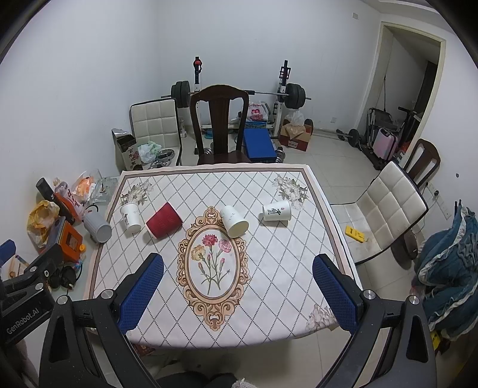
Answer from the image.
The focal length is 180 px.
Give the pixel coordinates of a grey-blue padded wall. The camera can't see the grey-blue padded wall from here.
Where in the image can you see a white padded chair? x=388, y=209
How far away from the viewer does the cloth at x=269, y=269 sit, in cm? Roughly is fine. The depth is 52 cm.
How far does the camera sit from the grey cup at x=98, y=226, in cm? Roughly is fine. Maybe 49 cm.
